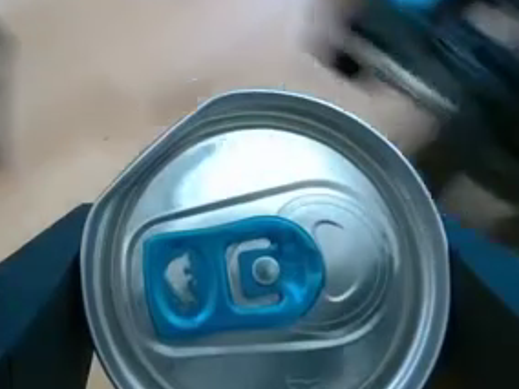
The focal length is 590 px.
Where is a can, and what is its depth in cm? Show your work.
Pixel: (267, 247)
Edges: (83, 268), (446, 268)
Size in the image = 446 − 83 = 363 px
Actual size ≈ 4.9 cm
Distance from the camera = focal length × actual size / size in the image = 590 × 4.9 / 363 = 8.0 cm
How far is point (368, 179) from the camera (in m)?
0.087
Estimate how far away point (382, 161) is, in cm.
8.7
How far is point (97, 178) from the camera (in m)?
0.484
